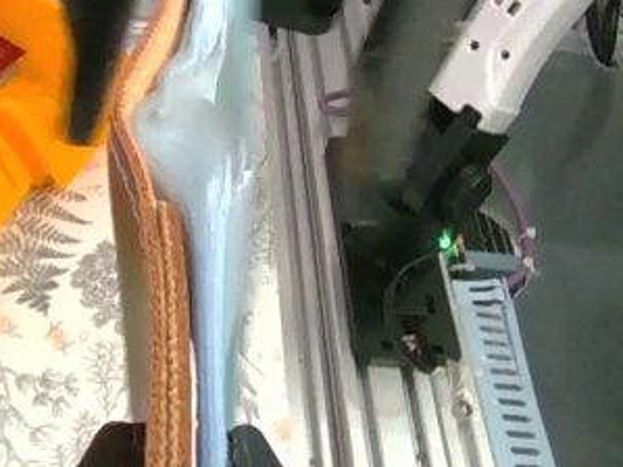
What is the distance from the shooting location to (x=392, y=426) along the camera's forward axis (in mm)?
584

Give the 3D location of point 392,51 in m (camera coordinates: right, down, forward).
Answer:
(0.014, -0.033, 0.167)

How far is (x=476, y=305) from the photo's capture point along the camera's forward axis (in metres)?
0.661

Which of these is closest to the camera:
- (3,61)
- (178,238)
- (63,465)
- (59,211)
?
(178,238)

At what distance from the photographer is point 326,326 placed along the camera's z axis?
0.620m

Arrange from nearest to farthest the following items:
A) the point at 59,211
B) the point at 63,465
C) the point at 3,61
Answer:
the point at 63,465 → the point at 59,211 → the point at 3,61

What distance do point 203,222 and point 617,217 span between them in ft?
2.332

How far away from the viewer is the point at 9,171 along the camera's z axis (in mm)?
571

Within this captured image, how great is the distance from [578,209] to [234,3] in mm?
674

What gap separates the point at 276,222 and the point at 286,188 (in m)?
0.034

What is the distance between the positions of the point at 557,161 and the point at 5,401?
48.5 cm

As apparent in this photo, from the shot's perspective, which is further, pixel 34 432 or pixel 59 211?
pixel 59 211

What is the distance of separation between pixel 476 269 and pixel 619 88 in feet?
0.968

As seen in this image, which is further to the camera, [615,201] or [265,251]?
[615,201]

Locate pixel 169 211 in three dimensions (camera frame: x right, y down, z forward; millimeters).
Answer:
(-13, -2, 84)

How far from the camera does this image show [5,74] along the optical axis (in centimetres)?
66.1

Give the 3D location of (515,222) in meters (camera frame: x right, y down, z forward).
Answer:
(0.152, -0.010, 0.721)

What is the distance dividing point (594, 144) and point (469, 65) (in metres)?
0.301

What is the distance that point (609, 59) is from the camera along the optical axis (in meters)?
0.875

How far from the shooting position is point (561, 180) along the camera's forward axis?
0.767 metres

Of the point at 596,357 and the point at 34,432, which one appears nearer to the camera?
the point at 34,432

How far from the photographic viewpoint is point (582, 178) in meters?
0.774

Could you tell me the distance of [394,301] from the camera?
0.625m
